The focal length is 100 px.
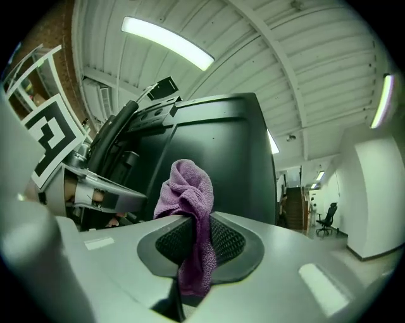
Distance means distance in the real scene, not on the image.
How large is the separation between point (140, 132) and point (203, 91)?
1670 mm

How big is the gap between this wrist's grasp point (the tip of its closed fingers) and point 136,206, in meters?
0.101

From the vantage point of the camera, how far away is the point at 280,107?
1294mm

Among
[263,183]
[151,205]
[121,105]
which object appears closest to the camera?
[263,183]

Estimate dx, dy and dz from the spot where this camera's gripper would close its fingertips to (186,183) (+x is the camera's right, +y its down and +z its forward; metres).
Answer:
(-0.014, -0.027, 0.015)

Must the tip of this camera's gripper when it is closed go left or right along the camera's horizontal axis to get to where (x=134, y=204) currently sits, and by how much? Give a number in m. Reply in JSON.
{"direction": "left", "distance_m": 0.098}

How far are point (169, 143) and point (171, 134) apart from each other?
1.73 inches

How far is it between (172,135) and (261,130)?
263 millimetres

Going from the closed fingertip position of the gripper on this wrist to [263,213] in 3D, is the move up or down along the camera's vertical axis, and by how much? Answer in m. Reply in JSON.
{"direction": "down", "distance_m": 0.035}

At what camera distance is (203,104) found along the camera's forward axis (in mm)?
351

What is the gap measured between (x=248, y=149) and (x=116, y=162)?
0.447m

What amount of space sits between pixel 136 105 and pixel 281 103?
6.716ft

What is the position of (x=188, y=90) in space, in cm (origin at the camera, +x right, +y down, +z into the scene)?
(-25.2, -130.2, 144.5)

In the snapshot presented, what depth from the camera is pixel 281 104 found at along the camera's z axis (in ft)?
4.004

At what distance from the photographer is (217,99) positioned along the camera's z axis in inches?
13.44

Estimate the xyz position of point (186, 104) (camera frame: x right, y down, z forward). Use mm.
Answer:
(-74, -278, 397)

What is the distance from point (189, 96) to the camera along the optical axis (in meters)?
1.541

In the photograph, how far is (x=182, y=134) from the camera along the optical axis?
290mm

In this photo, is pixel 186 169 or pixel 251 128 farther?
pixel 251 128

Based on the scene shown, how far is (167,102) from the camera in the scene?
24.2 centimetres

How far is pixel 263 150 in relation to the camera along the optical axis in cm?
19.1

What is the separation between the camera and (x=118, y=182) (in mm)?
273

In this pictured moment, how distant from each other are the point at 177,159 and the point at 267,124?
2.202 m

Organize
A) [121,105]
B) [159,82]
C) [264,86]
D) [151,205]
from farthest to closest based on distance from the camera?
[121,105] > [264,86] > [159,82] > [151,205]

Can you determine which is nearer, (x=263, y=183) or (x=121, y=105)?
(x=263, y=183)

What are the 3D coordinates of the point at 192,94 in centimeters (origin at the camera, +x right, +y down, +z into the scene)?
(-17.6, -125.1, 149.5)

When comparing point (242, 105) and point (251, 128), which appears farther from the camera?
point (242, 105)
